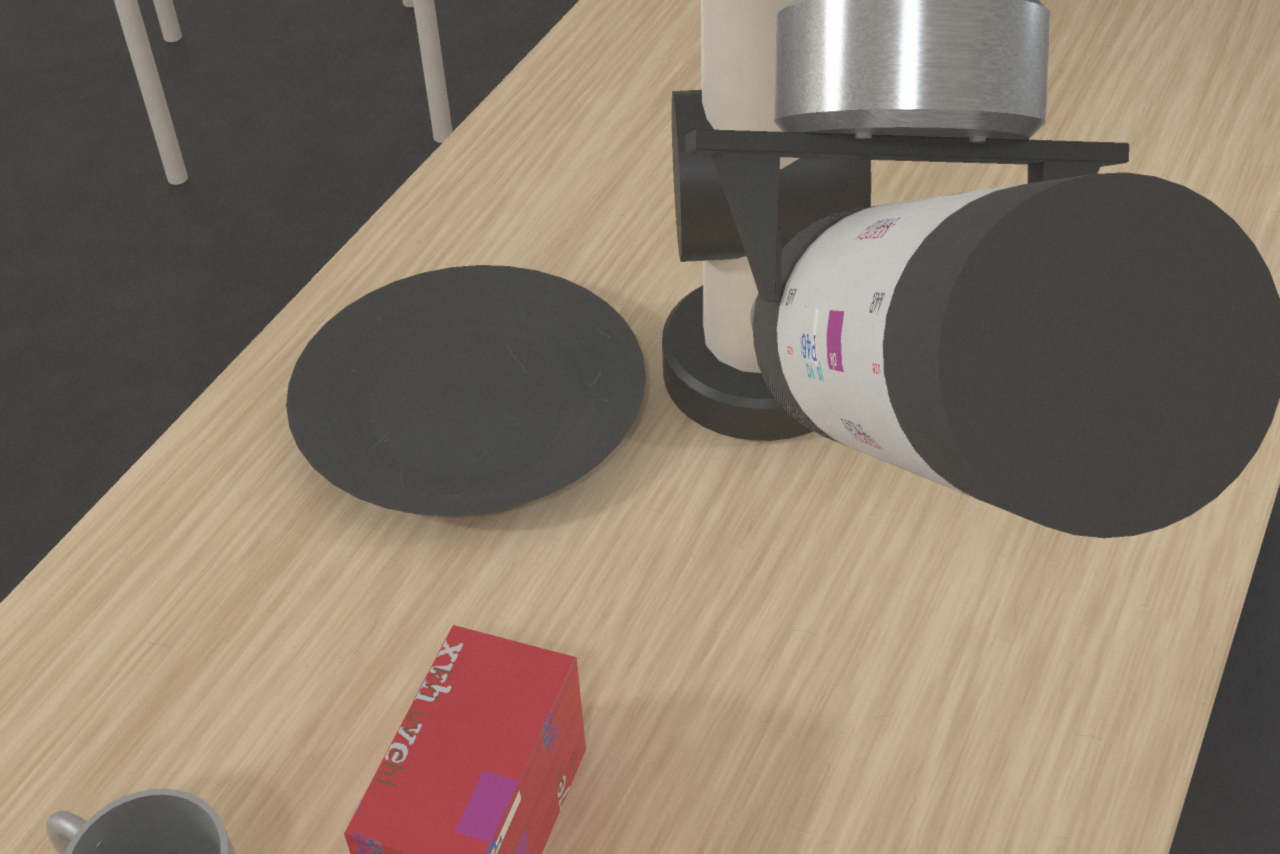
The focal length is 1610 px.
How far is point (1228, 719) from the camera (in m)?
1.604
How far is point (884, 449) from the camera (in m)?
0.409
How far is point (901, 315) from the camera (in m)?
0.357
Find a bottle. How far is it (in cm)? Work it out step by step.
Position in the image: (1036, 346)
Opposite edges: (997, 188), (1045, 526)
Size in the image = √((1045 - 997)² + (526 - 188)²) = 341 px
Real size ≈ 7.5 cm
Depth = focal length · real size / size in the image = 1610 · 7.5 / 341 = 35.4 cm
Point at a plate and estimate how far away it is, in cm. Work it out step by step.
Position in the image: (466, 390)
Opposite edges: (286, 405), (645, 375)
Size in the image = √((645 - 286)² + (405 - 375)²) = 360 px
Real size ≈ 21.7 cm
Depth = focal length · real size / size in the image = 1610 · 21.7 / 360 = 97.0 cm
